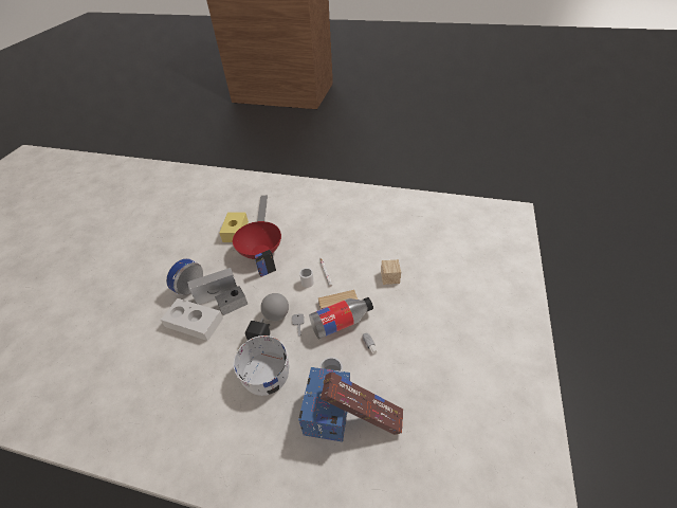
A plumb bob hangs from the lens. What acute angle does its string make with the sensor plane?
46°
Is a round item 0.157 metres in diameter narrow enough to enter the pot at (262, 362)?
No
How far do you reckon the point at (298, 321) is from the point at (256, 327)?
0.101 metres
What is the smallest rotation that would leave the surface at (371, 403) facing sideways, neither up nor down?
50°
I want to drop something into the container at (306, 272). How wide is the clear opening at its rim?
0.027 metres
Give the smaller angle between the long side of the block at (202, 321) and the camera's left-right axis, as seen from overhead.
20°
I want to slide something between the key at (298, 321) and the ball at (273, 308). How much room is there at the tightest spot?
0.015 metres
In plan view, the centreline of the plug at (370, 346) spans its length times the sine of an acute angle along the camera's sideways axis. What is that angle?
20°
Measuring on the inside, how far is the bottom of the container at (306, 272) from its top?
0.031 metres
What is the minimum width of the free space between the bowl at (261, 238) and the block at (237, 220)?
0.011 metres
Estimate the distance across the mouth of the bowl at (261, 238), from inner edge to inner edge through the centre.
0.123 metres
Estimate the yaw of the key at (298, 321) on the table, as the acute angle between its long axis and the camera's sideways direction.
82°
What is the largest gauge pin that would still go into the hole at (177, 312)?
0.032 metres
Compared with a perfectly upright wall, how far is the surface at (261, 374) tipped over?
90°
